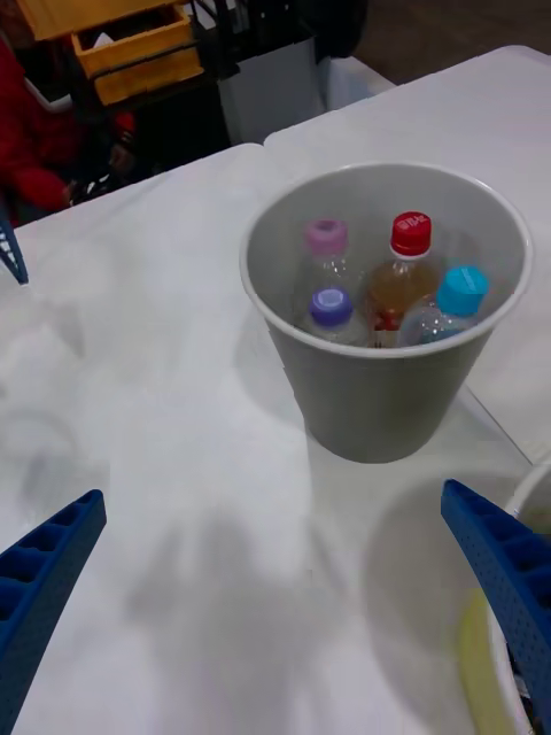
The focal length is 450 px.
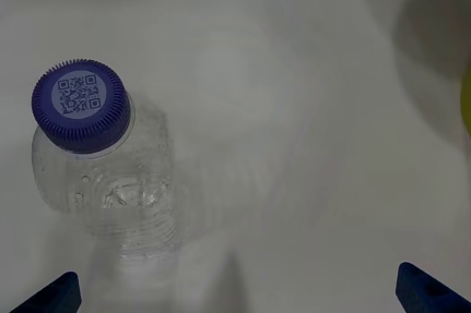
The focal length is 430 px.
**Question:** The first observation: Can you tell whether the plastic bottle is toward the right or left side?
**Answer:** right

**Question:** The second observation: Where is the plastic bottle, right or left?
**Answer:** left

